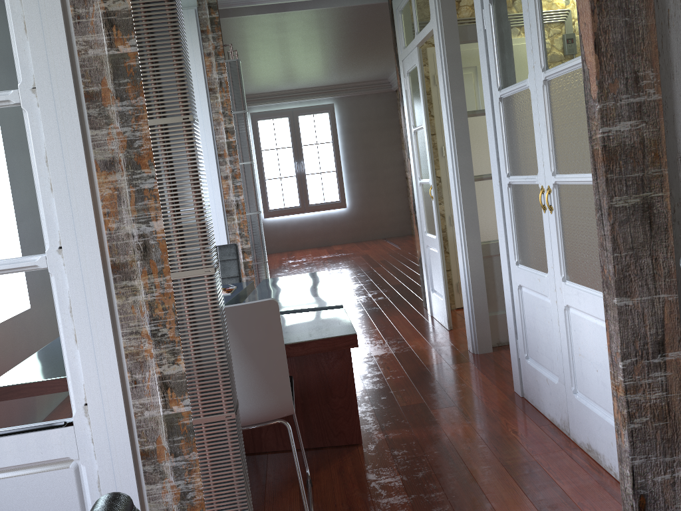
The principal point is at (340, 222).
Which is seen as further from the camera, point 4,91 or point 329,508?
point 329,508

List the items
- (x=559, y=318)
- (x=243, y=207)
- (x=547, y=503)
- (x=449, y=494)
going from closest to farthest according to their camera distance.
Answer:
(x=547, y=503)
(x=449, y=494)
(x=559, y=318)
(x=243, y=207)

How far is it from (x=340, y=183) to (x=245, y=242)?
6.60m

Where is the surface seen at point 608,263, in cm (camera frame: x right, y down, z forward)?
(73, 11, 160)

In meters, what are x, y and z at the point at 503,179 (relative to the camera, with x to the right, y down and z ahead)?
(0.84, -0.22, 3.02)

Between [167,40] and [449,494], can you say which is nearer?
[167,40]

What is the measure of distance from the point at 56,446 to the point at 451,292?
4032mm

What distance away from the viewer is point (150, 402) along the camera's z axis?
157 cm

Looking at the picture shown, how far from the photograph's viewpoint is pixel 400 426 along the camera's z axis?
2980 mm

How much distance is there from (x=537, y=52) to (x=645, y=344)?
1345mm

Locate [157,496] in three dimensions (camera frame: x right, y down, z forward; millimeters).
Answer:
(-496, 741, 1592)

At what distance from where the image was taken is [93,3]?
4.91ft

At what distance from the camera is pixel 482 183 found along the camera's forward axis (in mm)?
3975

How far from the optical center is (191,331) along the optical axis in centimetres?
156

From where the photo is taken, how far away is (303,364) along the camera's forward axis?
9.25 ft

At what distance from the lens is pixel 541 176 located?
2.57 m

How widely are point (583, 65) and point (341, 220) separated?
32.1ft

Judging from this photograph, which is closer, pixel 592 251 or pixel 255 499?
pixel 592 251

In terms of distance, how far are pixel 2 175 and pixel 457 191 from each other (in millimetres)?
2850

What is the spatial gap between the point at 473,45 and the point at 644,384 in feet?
9.23

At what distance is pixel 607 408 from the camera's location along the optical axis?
229cm

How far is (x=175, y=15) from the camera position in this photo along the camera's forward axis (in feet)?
4.90

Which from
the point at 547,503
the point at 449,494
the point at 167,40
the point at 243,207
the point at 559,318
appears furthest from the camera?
the point at 243,207
